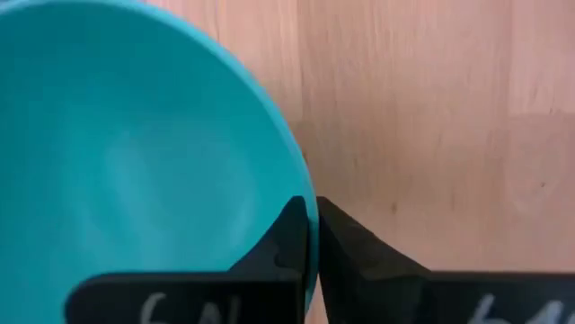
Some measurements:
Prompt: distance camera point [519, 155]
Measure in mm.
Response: Point [519, 155] sits about 129 mm away.

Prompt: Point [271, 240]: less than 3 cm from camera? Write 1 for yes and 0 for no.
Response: 0

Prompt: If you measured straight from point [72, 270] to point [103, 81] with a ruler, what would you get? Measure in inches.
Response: Best guess: 3.6 in.

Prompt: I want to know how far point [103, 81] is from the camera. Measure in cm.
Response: Estimated at 12.4 cm.

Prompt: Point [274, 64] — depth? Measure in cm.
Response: Roughly 15.6 cm.

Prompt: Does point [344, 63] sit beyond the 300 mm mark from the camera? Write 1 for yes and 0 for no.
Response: 0

